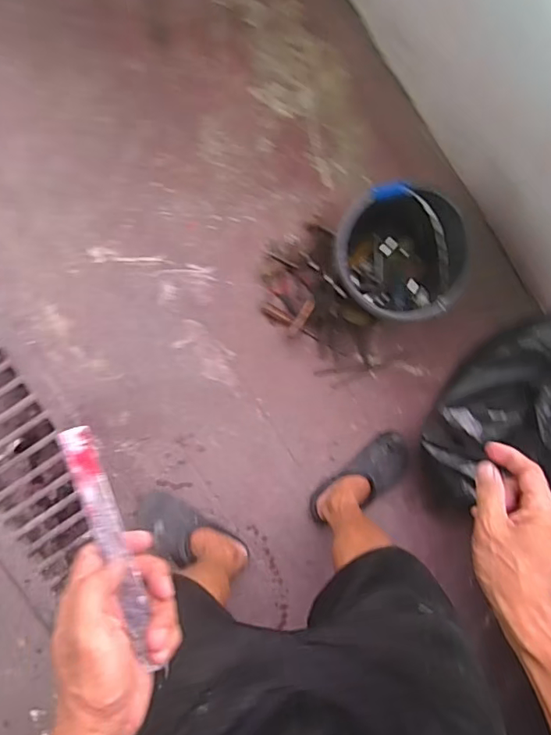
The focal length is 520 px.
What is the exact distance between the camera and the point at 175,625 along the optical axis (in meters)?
0.412

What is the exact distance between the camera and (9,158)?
1.215 meters

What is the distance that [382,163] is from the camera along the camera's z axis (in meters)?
1.310

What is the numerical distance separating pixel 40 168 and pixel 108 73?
26.8 cm

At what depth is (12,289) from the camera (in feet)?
4.020

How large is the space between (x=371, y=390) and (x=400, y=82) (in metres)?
0.741

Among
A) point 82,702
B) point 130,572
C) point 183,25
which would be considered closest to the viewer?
point 82,702

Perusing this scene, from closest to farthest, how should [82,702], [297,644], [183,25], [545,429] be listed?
[82,702] < [297,644] < [545,429] < [183,25]

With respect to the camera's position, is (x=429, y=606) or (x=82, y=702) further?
(x=429, y=606)

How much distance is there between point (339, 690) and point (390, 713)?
59 mm

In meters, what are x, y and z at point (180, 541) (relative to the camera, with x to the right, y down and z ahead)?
(-0.201, 0.375, 1.138)

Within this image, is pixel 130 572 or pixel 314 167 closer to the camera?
pixel 130 572

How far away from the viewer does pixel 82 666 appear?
0.357 metres

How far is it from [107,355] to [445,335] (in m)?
0.817

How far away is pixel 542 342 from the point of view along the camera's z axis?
892 mm

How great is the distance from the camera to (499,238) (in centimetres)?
122.8

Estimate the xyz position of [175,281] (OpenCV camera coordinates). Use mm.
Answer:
(-226, -199, 1219)

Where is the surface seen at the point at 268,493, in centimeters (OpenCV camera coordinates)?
(-1.4, 30.0, 124.4)

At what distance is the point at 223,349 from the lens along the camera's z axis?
1228 mm

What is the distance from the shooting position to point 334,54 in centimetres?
123.8

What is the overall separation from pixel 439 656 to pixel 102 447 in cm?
88.4

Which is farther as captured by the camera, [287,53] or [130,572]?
[287,53]

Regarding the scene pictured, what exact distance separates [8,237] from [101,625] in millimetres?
1089
